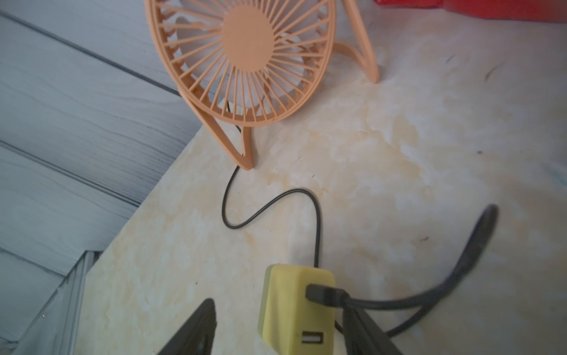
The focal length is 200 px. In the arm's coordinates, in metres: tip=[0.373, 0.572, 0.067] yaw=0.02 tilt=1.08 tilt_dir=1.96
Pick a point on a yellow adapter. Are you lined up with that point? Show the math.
Yellow adapter: at (296, 307)
Going straight down, the gripper lands at: (319, 298)
Error right in the picture ≈ 0.010 m (measured parallel to the ground, though from here the point appears left of the landing spot)
Error up in the picture ≈ -0.003 m
Picture right, in the arm's axes = (cos(yaw), sin(yaw)) = (cos(0.02), sin(0.02)) = (1.000, 0.020)
Picture up, in the arm's axes = (-sin(yaw), cos(yaw)) = (-0.020, 1.000)
Move = error right × picture right + error up × picture up = 0.010 × (1.000, 0.020) + (-0.003) × (-0.020, 1.000) = (0.010, -0.003) m
Target = tip + move = (0.373, 0.572) + (0.010, -0.003) = (0.383, 0.569) m
Distance to move = √(0.010² + (-0.003)²) = 0.010 m
Lined up (within 0.02 m)? 0.010 < 0.02, so yes
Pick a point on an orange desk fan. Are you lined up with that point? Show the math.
Orange desk fan: at (242, 58)
Going straight down, the gripper lands at: (319, 298)
Error right in the picture ≈ -0.010 m
Error up in the picture ≈ 0.136 m
Picture right, in the arm's axes = (cos(yaw), sin(yaw)) = (cos(0.02), sin(0.02)) = (1.000, 0.020)
Picture up, in the arm's axes = (-sin(yaw), cos(yaw)) = (-0.020, 1.000)
Move = error right × picture right + error up × picture up = -0.010 × (1.000, 0.020) + 0.136 × (-0.020, 1.000) = (-0.013, 0.136) m
Target = tip + move = (0.373, 0.572) + (-0.013, 0.136) = (0.360, 0.708) m
Distance to move = √((-0.013)² + 0.136²) = 0.137 m
Lined up (within 0.02 m)? 0.137 ≥ 0.02, so no
